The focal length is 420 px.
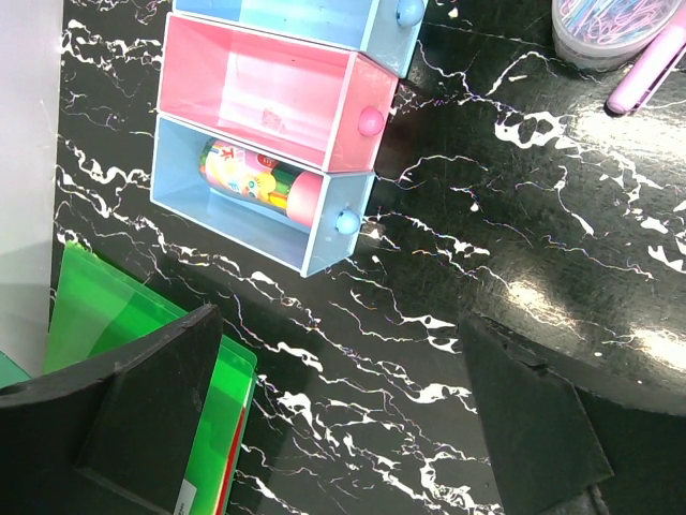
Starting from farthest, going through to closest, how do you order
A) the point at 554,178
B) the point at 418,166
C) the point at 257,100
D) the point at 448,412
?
the point at 257,100 > the point at 448,412 > the point at 418,166 > the point at 554,178

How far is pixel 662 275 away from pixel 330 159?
225 millimetres

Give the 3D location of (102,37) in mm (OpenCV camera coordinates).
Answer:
(-263, -243, 448)

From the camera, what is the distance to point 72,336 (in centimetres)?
55.4

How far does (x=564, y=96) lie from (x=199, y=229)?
0.344m

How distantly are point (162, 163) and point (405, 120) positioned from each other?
0.206 metres

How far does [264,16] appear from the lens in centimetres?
35.1

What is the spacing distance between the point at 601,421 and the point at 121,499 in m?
0.092

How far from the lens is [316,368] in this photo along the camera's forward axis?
39.8cm

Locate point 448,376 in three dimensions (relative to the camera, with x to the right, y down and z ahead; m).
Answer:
(0.085, 0.093, 0.340)

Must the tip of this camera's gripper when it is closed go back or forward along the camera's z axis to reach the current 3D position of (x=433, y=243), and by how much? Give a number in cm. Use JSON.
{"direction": "forward", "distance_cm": 17.6}

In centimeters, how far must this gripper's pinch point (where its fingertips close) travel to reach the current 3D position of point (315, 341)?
25.1

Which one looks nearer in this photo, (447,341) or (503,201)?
(503,201)

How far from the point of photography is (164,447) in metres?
0.104

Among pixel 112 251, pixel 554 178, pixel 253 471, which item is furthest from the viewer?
pixel 112 251

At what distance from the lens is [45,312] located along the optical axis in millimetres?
588

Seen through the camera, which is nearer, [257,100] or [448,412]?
[448,412]

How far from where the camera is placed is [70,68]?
480 millimetres

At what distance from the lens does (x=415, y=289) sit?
1.113ft

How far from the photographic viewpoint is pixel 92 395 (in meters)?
0.074

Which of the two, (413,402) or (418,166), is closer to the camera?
(418,166)

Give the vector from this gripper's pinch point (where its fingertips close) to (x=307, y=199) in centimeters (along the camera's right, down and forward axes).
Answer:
(-2.7, -6.7, 16.9)

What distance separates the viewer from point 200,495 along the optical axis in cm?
48.3

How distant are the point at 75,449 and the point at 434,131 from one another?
29.5 cm

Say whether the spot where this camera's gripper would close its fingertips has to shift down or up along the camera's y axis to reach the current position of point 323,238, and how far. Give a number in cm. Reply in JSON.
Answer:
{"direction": "up", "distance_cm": 3.6}

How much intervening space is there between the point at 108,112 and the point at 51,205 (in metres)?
0.170

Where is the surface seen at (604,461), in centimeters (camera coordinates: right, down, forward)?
(4.3, 3.3, 6.8)
